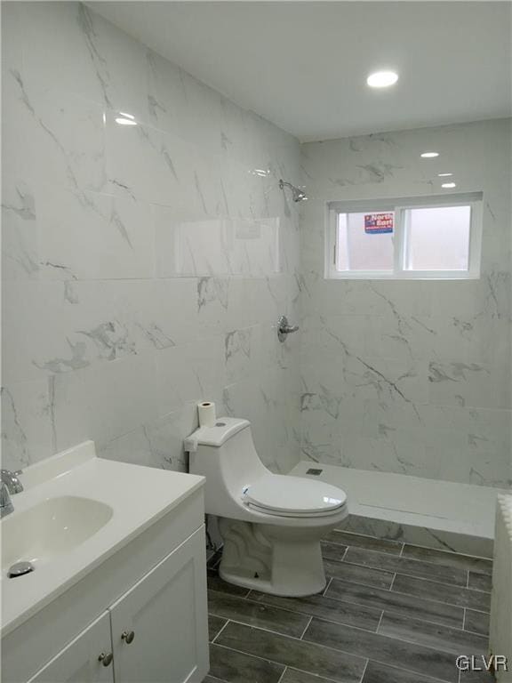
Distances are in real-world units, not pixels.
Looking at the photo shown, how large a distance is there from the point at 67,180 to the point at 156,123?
599 millimetres

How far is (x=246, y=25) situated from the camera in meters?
1.85

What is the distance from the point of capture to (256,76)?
7.65ft

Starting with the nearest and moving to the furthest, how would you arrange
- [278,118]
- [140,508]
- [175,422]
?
[140,508], [175,422], [278,118]

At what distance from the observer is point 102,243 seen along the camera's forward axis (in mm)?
1827

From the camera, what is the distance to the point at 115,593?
50.8 inches

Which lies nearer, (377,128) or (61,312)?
(61,312)

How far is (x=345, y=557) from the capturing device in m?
2.70

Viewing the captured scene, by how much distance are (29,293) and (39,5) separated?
0.87 meters

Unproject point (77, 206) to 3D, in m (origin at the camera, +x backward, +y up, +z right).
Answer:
(-1.71, 0.45, -0.60)

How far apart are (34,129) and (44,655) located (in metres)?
1.40

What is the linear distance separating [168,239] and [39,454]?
102 cm

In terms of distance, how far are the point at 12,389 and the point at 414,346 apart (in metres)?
2.56

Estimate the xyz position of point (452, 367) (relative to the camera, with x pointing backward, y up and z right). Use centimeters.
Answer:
(-328, -17, 126)

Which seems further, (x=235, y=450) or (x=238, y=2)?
(x=235, y=450)

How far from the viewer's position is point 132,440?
6.64 feet

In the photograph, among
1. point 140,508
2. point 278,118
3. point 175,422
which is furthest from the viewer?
point 278,118

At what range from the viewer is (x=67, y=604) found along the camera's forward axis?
44.4 inches

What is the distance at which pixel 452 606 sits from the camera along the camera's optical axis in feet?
7.50

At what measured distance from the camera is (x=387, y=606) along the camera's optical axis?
228cm

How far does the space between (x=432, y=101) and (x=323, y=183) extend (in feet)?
3.07

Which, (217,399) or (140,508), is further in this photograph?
(217,399)

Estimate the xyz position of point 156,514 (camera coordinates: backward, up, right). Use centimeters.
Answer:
(-142, -48, -28)
